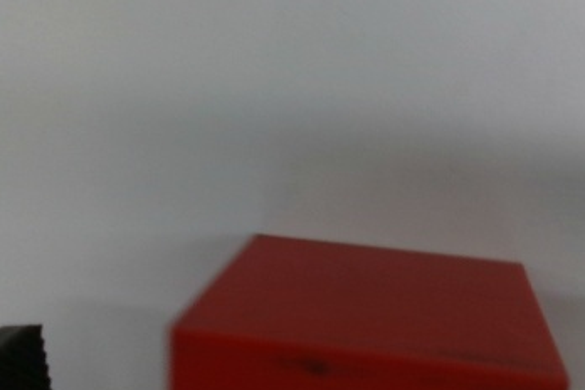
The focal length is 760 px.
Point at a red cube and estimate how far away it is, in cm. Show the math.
Position in the image: (365, 363)
Edges: (170, 358), (560, 358)
Apparent span = 560 - 170 = 390 px
Actual span ≈ 6.0 cm
Distance = focal length × actual span / apparent span = 760 × 6.0 / 390 = 11.7 cm
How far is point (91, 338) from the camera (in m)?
0.158
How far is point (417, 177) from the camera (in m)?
0.144
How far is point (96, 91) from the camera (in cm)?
14.9
